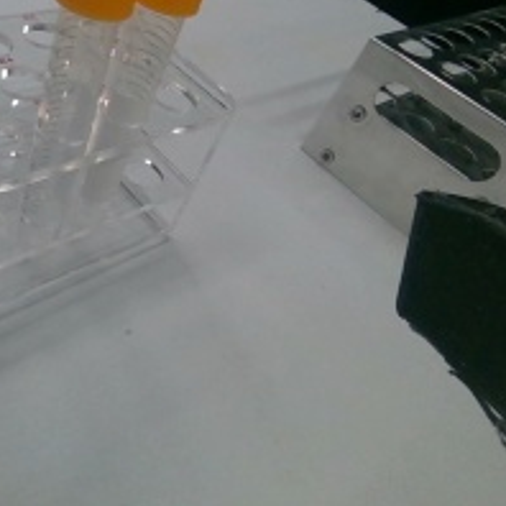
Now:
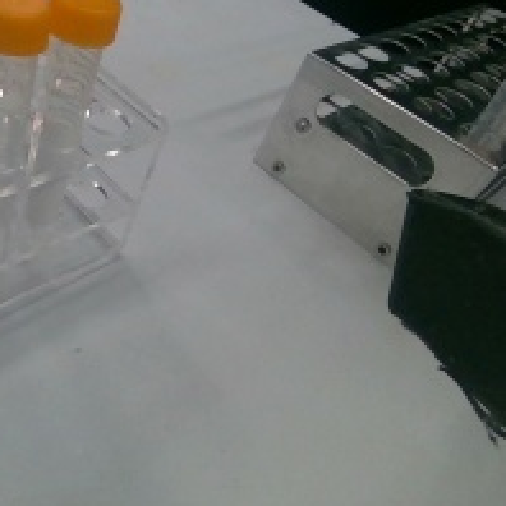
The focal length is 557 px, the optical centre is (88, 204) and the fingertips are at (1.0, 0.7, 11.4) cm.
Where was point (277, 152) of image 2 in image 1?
[327, 140]
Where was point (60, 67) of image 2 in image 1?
[134, 38]
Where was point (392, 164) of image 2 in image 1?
[451, 158]
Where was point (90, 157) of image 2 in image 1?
[157, 134]
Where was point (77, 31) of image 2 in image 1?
out of view
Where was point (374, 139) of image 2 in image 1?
[432, 131]
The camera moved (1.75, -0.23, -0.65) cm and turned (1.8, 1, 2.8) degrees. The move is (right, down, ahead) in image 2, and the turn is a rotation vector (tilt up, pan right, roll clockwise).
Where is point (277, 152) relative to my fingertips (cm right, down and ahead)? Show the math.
In image 1: (327, 140)
Lens distortion: small
Without the rotation = (327, 140) rotated by (-1.8, -1, -2.8) degrees = (312, 147)
Parallax in x = 312 - 277 = 35 px
Pixels from centre = 312 - 88 = 224 px
Depth = (focal length * move right - pixels from centre * move ahead) / parallax = (557 * 1.75 - 224 * (-0.65)) / 35 = (974.75 - (-145.6)) / 35 = 1120.35 / 35 = 32.0 cm
Right of the camera = (x - centre x) * depth / focal length = (277 - 88) * 32.0 / 557 = 10.9 cm
Down from the camera = (y - centre y) * depth / focal length = (152 - 204) * 32.0 / 557 = -3.0 cm
From the fingertips = (right, down, depth) - fingertips = (10.9, -3.0, 32.0) - (1.0, 0.7, 11.4) = (9.9, -3.7, 20.6) cm
Would closing now pinch that exact spot? no
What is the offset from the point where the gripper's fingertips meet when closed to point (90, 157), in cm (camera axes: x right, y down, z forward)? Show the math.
In image 1: (157, 134)
Lens distortion: small
Without the rotation = (157, 134) rotated by (-1.8, -1, -2.8) degrees = (144, 149)
Parallax in x = 144 - 90 = 54 px
Pixels from centre = 144 - 88 = 56 px
Depth = (focal length * move right - pixels from centre * move ahead) / parallax = (557 * 1.75 - 56 * (-0.65)) / 54 = (974.75 - (-36.4)) / 54 = 1011.15 / 54 = 18.7 cm
Right of the camera = (x - centre x) * depth / focal length = (90 - 88) * 18.7 / 557 = 0.1 cm
Down from the camera = (y - centre y) * depth / focal length = (157 - 204) * 18.7 / 557 = -1.6 cm
From the fingertips = (right, down, depth) - fingertips = (0.1, -1.6, 18.7) - (1.0, 0.7, 11.4) = (-0.9, -2.3, 7.3) cm
Would closing now pinch that exact spot? no
